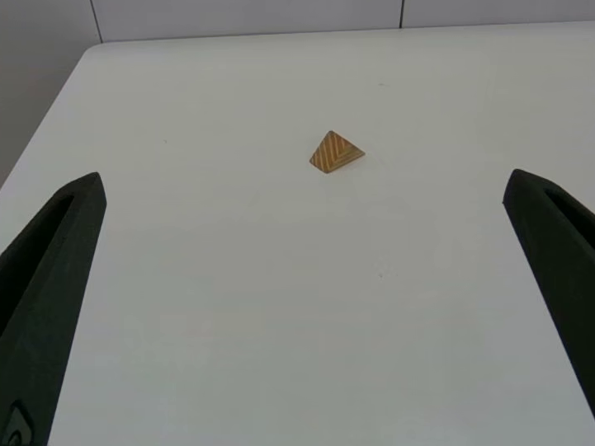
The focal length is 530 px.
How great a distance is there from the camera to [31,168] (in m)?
0.48

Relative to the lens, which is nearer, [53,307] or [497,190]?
[53,307]

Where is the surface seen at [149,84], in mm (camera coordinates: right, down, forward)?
(-169, -159, 597)

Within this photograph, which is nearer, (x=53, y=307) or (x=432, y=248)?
(x=53, y=307)

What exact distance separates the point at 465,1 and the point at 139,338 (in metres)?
0.59

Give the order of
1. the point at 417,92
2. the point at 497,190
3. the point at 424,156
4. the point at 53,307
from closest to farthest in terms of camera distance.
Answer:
the point at 53,307 → the point at 497,190 → the point at 424,156 → the point at 417,92

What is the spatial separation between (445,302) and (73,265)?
30.5 centimetres

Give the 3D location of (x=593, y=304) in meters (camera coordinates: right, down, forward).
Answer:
(0.050, 0.014, 0.092)

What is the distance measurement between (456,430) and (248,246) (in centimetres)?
18.9

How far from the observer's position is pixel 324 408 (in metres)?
0.31

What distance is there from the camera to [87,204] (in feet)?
0.34

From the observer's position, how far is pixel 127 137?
1.694ft

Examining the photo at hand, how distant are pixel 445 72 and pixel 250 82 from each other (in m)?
0.22

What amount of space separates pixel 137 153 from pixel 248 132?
0.356 ft

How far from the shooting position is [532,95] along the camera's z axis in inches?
22.34

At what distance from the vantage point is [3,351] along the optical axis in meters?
0.07

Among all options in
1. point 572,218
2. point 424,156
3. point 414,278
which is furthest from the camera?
point 424,156

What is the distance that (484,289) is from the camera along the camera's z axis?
1.211 ft

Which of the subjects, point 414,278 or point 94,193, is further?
point 414,278

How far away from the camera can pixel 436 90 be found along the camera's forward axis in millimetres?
577

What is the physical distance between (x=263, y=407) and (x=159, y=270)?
13.3 cm

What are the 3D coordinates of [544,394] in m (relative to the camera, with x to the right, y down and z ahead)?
(0.140, 0.098, 0.311)

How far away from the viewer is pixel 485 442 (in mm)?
290
